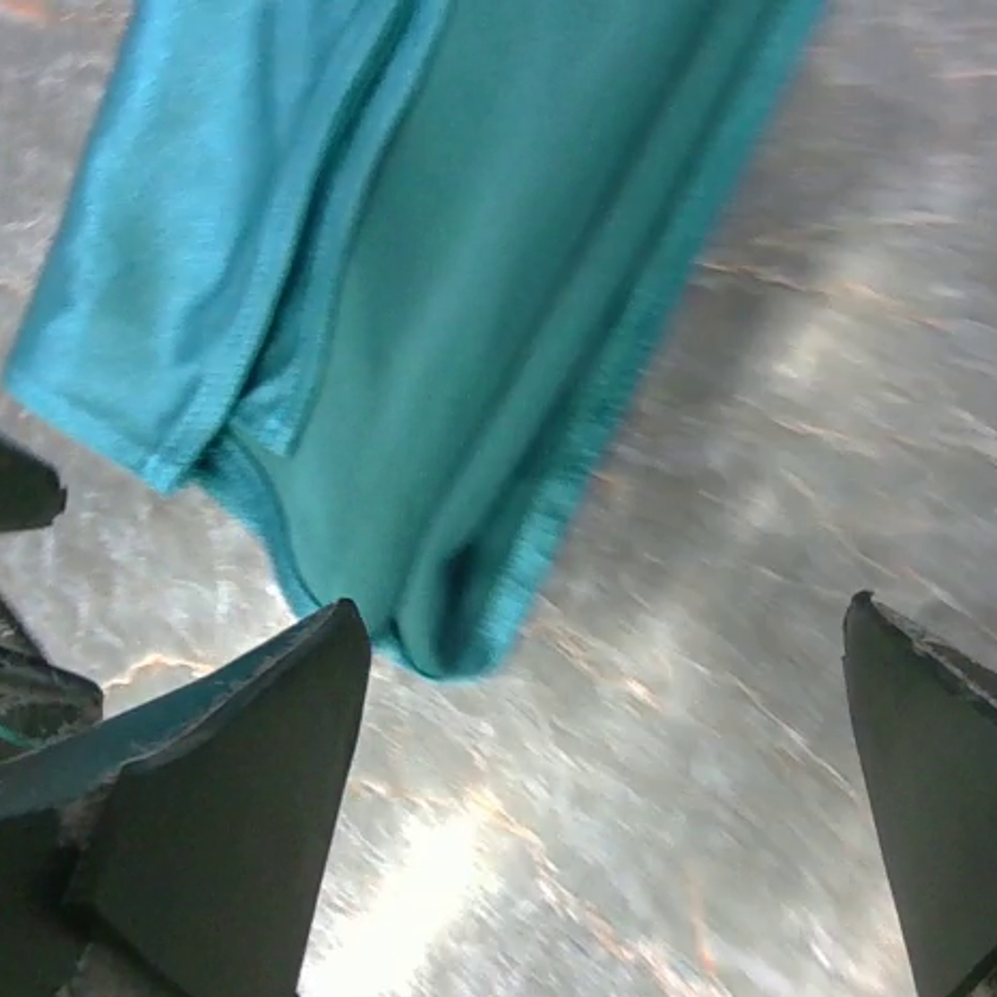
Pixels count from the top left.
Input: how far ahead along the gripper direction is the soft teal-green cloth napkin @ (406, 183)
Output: 11 cm
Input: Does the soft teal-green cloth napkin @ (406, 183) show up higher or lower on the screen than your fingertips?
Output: higher
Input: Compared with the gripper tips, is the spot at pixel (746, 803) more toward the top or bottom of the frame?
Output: bottom
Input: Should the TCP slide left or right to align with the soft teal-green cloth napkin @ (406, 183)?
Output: left
